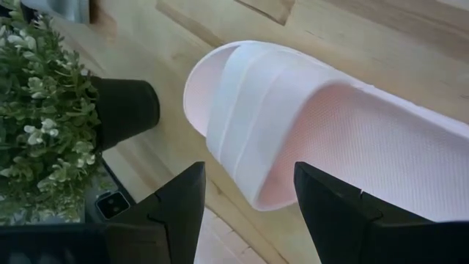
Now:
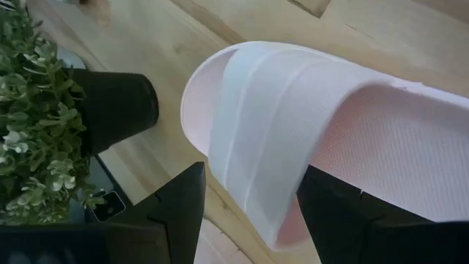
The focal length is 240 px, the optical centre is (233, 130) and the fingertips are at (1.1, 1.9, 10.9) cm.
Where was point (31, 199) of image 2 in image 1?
[59, 175]
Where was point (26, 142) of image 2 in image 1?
[56, 129]
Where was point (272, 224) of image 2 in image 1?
[255, 183]
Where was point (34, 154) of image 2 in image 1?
[61, 139]
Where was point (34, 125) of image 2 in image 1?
[60, 116]
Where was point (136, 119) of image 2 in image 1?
[141, 118]
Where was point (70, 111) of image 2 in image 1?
[89, 106]
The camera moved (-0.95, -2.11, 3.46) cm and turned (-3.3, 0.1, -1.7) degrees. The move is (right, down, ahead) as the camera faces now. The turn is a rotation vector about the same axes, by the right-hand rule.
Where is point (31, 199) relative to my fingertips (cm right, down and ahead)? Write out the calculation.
Same point in image 1: (59, 175)
Lens distortion: small
Corrected for the turn = (59, 175) rotated by (3.3, -0.1, 1.7) degrees = (59, 156)
Parallax in y = 156 - 199 = -43 px
Pixels from centre = 156 - 130 = 26 px
Depth = (focal length * move down - pixels from centre * move ahead) / parallax = (240 * (-2.11) - 26 * 3.46) / (-43) = (-506.4 - 89.96) / (-43) = -596.36 / (-43) = 13.9 cm
Right of the camera: about -11.9 cm
Down from the camera: about 4.1 cm
Offset = (right, down, depth) - fingertips = (-11.9, 4.1, 13.9) - (1.1, 1.9, 10.9) = (-13.0, 2.2, 3.0) cm
Is that point where the fingertips would close? no
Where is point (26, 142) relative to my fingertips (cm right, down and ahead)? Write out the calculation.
Same point in image 1: (56, 129)
Lens distortion: small
Corrected for the turn = (56, 129) rotated by (3.3, -0.1, 1.7) degrees = (55, 110)
Parallax in y = 110 - 142 = -32 px
Pixels from centre = 110 - 130 = -20 px
Depth = (focal length * move down - pixels from centre * move ahead) / parallax = (240 * (-2.11) - (-20) * 3.46) / (-32) = (-506.4 - (-69.2)) / (-32) = -437.2 / (-32) = 13.7 cm
Right of the camera: about -12.0 cm
Down from the camera: about 0.7 cm
Offset = (right, down, depth) - fingertips = (-12.0, 0.7, 13.7) - (1.1, 1.9, 10.9) = (-13.1, -1.2, 2.8) cm
Is that point where the fingertips would close? no
